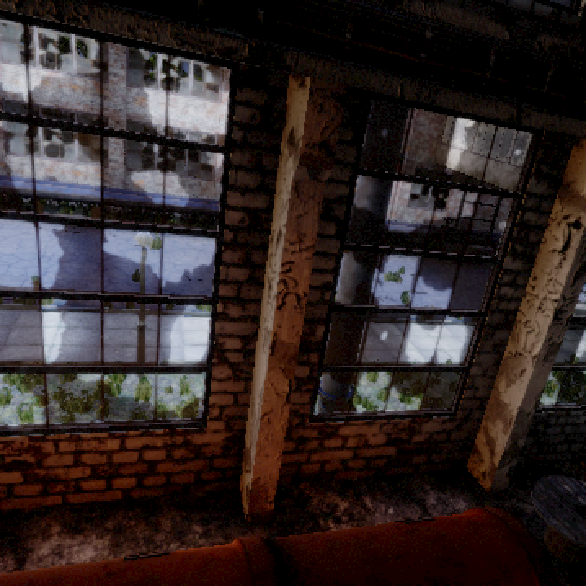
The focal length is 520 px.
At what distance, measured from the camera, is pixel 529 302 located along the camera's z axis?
8.43 m

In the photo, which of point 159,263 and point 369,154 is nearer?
point 369,154

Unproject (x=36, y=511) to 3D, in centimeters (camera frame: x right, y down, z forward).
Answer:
(-370, 324, 808)

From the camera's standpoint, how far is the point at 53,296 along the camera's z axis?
700 centimetres

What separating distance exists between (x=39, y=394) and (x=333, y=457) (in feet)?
21.4

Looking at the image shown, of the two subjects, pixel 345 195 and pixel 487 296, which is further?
pixel 487 296

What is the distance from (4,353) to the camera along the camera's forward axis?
12.9 metres

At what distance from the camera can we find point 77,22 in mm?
5119

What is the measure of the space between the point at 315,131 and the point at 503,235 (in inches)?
158

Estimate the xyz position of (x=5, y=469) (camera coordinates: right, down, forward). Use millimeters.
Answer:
(-3914, 2471, 7733)

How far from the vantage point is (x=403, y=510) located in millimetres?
8621

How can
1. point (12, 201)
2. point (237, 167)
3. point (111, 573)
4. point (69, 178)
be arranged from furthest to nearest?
point (69, 178), point (12, 201), point (237, 167), point (111, 573)

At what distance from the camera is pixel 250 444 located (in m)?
7.98

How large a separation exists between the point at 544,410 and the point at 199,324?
9.85 meters

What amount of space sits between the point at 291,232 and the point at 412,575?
404 cm

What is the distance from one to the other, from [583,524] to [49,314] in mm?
13750

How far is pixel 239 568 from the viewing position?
4893 mm

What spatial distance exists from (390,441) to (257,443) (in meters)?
2.86

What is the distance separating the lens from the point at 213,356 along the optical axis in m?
7.79

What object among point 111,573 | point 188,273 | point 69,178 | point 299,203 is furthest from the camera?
point 69,178

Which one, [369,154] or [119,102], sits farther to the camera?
[119,102]

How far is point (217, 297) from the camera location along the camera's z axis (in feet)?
24.5

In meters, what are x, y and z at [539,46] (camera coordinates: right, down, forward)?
(2.92, -2.90, 6.02)
